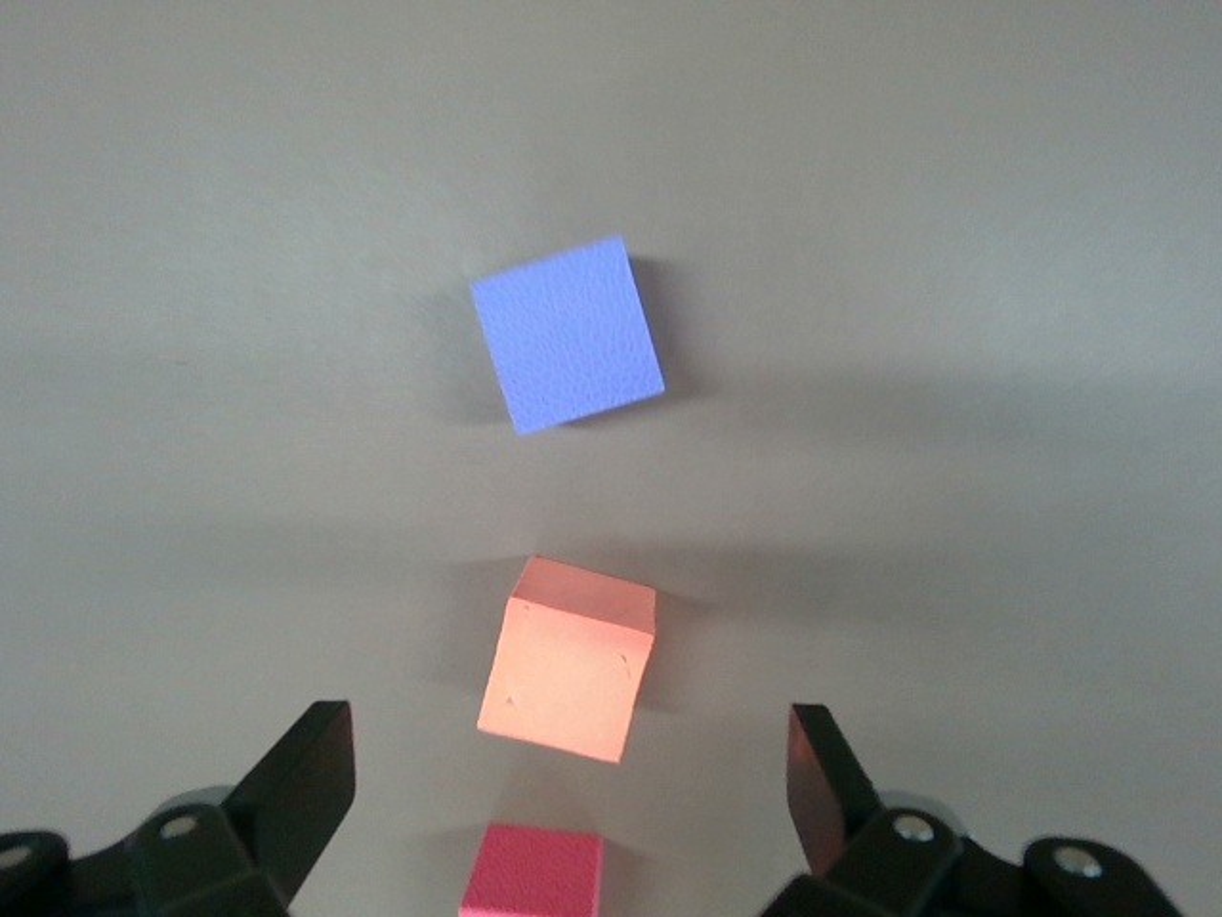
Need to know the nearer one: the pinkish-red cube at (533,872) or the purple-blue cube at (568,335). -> purple-blue cube
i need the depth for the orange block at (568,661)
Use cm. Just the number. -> 30.1
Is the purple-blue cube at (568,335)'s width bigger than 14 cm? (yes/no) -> No.
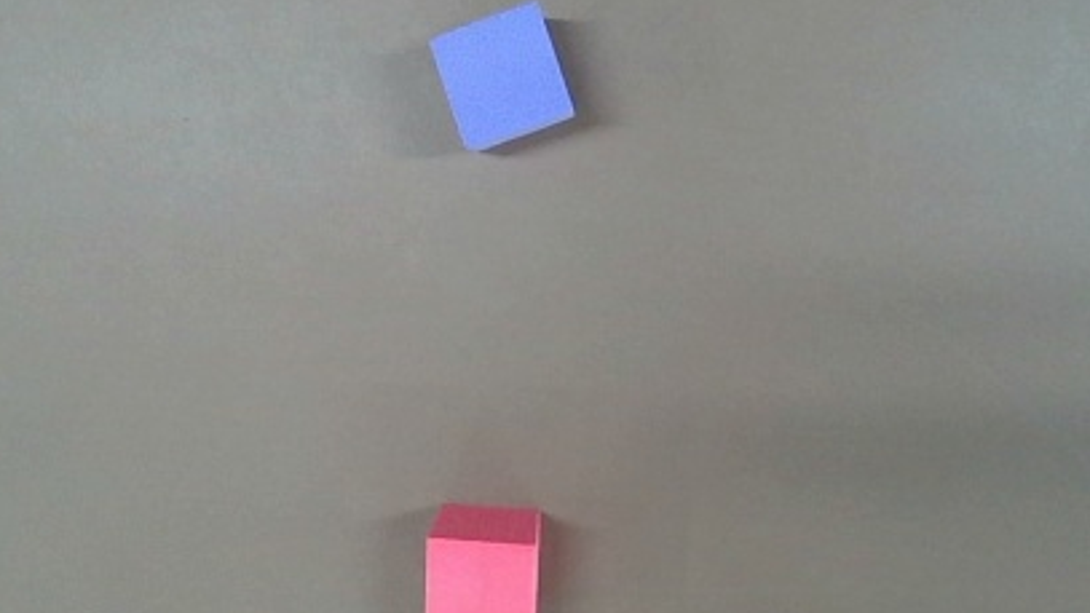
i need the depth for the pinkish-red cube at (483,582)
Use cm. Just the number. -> 57.5
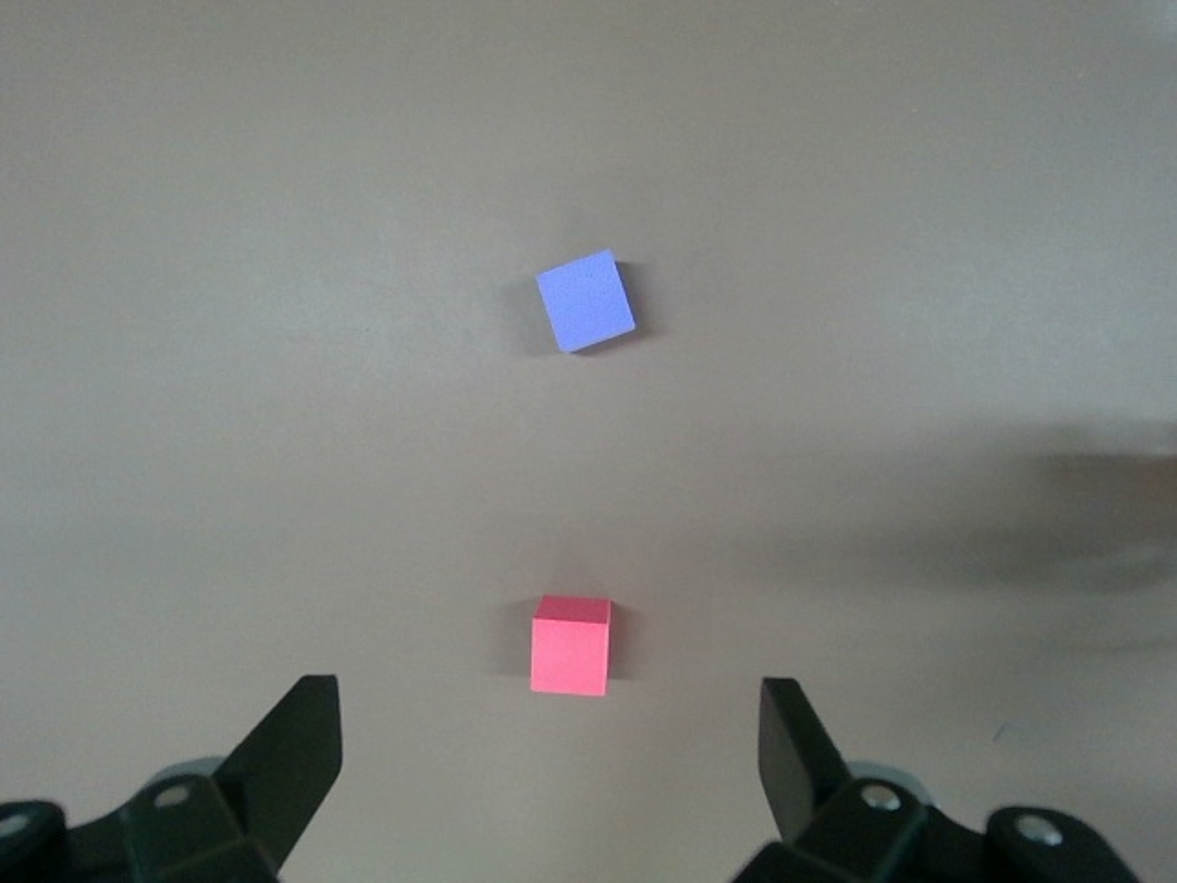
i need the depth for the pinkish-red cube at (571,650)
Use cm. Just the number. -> 57.5
